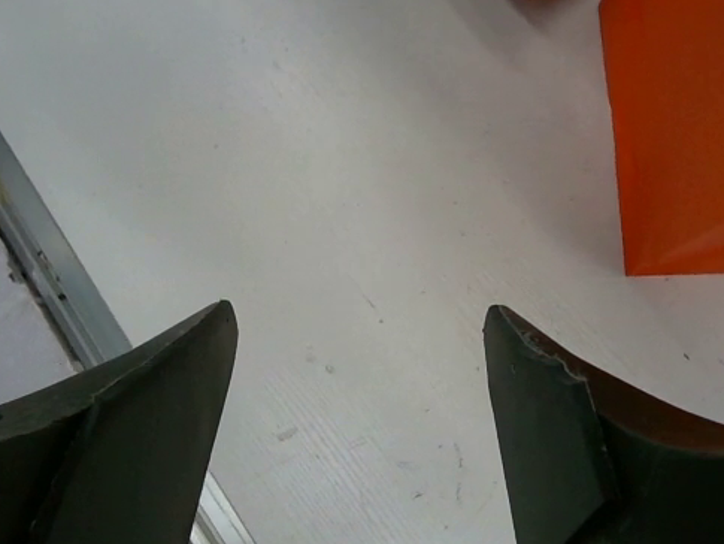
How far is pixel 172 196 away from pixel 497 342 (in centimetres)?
36.4

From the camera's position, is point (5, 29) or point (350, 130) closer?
point (350, 130)

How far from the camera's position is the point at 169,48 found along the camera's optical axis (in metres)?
0.472

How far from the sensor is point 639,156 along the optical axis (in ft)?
1.149

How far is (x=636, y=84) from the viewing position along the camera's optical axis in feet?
1.137

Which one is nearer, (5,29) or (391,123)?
(391,123)

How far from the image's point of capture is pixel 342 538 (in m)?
0.386

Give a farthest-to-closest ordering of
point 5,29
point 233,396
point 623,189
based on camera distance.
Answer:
1. point 5,29
2. point 233,396
3. point 623,189

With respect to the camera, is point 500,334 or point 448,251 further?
point 448,251

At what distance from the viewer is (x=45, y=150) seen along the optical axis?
47.1 centimetres

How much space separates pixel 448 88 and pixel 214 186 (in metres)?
0.191

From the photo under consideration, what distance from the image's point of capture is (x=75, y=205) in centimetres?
45.8

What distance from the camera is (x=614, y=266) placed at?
0.391 metres

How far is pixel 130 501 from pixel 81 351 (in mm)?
387

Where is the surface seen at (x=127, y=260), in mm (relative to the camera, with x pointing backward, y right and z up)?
(-444, -175, 9)

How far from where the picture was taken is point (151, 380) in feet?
0.326

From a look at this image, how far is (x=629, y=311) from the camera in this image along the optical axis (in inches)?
15.15

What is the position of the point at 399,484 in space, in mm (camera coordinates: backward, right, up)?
(-387, 25, -139)

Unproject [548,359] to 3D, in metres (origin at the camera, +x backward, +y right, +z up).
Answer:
(-0.105, 0.034, -0.016)

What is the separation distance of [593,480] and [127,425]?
0.068 m

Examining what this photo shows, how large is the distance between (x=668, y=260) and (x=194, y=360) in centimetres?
29.6

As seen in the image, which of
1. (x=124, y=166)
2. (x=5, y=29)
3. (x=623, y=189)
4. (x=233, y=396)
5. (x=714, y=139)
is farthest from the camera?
(x=5, y=29)

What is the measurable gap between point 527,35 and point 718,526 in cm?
43.8
